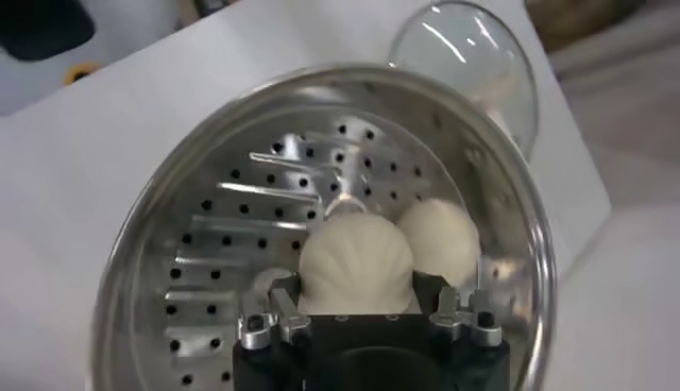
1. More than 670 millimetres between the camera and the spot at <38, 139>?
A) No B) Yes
A) No
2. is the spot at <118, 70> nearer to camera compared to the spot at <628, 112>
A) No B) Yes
B) Yes
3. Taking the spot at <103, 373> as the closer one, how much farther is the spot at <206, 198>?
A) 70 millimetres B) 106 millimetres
A) 70 millimetres
